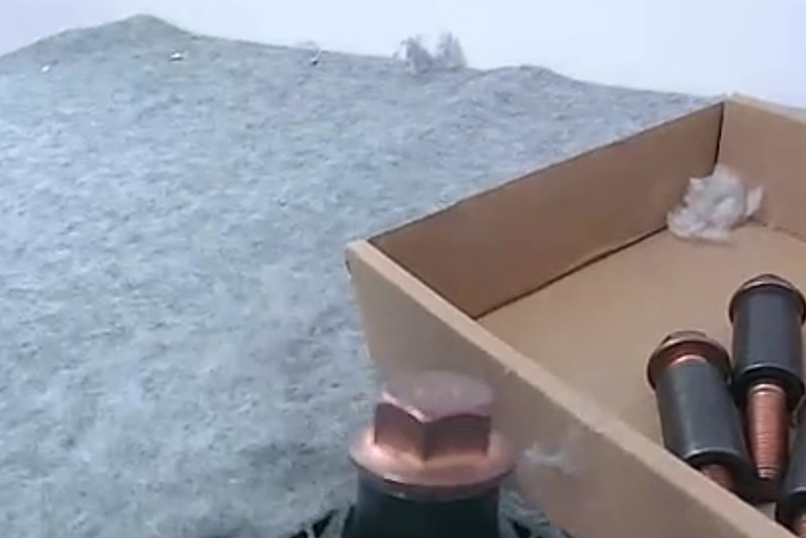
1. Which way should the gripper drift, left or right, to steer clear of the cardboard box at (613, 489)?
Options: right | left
left
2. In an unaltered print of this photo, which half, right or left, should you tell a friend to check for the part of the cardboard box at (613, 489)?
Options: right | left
right
